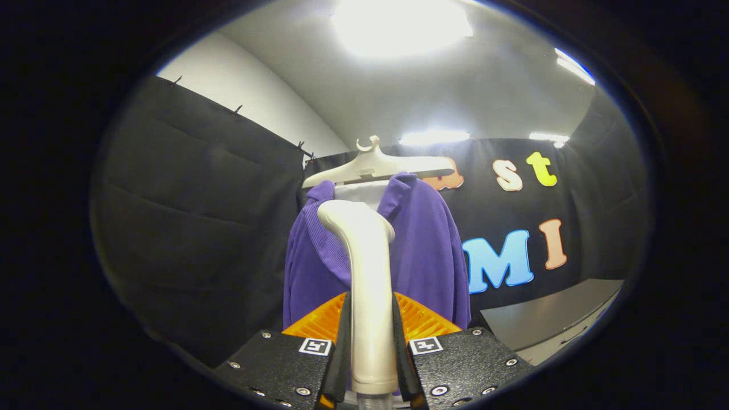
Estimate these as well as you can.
Q: Which is at a greater distance from the camera, the purple garment at column 424, row 250 or the white garment steamer at column 367, row 273?
1. the white garment steamer 2. the purple garment
A: 2
Q: Measure the straight-line distance from the purple garment at column 424, row 250 to the point at column 302, row 114.
1. 150 inches 2. 93 inches
A: 2
Q: So how far away from us is the point at column 449, row 125 in this picture?
1. 97 inches 2. 212 inches
A: 1
